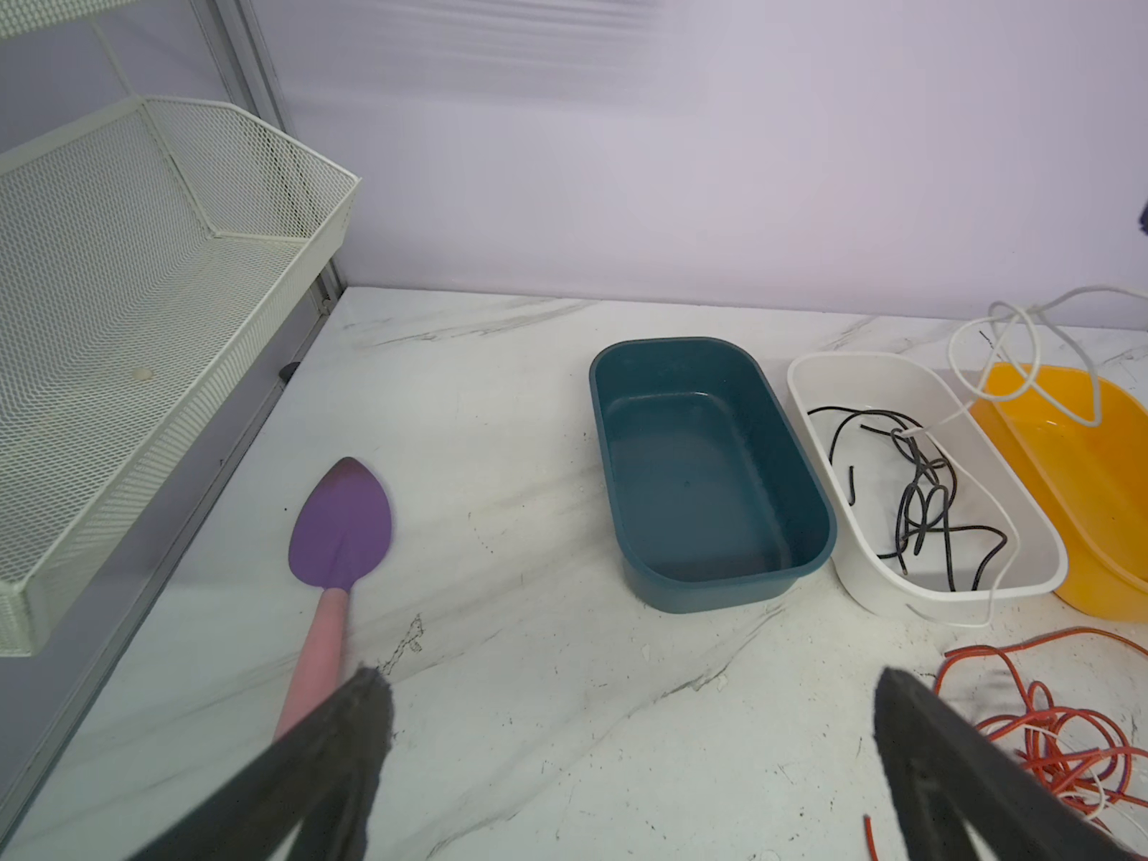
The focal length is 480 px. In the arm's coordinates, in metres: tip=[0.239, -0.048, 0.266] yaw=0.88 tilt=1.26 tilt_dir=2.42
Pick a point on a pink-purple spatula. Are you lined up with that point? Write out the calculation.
Pink-purple spatula: pixel (341, 536)
Spot straight below the gripper: below the image
Error right in the image ≈ -0.204 m
Error up in the image ≈ 0.182 m
Image right, in the arm's axes = (cos(yaw), sin(yaw)) = (cos(0.88), sin(0.88)) = (0.637, 0.771)
Image up, in the arm's axes = (-sin(yaw), cos(yaw)) = (-0.771, 0.637)
Move = error right × image right + error up × image up = -0.204 × (0.637, 0.771) + 0.182 × (-0.771, 0.637) = (-0.270, -0.041) m
Goal = tip + move = (0.239, -0.048) + (-0.270, -0.041) = (-0.031, -0.089) m
Distance to move = √((-0.270)² + (-0.041)²) = 0.273 m
Lined up (within 0.02 m)? 0.273 ≥ 0.02, so no
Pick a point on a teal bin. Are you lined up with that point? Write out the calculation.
Teal bin: pixel (724, 518)
Spot straight below the gripper: below the image
Error right in the image ≈ 0.100 m
Error up in the image ≈ 0.213 m
Image right, in the arm's axes = (cos(yaw), sin(yaw)) = (cos(0.88), sin(0.88)) = (0.637, 0.771)
Image up, in the arm's axes = (-sin(yaw), cos(yaw)) = (-0.771, 0.637)
Move = error right × image right + error up × image up = 0.100 × (0.637, 0.771) + 0.213 × (-0.771, 0.637) = (-0.101, 0.213) m
Goal = tip + move = (0.239, -0.048) + (-0.101, 0.213) = (0.138, 0.165) m
Distance to move = √((-0.101)² + 0.213²) = 0.236 m
Lined up (within 0.02 m)? 0.236 ≥ 0.02, so no
